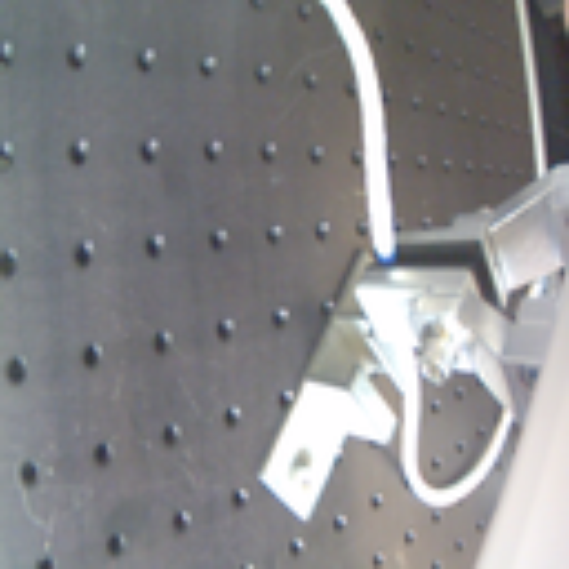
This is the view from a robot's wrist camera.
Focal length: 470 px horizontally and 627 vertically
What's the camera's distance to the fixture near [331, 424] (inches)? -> ~7.5 in
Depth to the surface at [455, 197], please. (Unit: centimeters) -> ~25.6 cm
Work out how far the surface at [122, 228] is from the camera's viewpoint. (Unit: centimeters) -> ~14.7 cm
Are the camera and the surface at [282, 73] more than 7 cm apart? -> yes
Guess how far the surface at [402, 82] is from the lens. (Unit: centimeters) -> ~23.1 cm
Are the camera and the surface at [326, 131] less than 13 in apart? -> yes
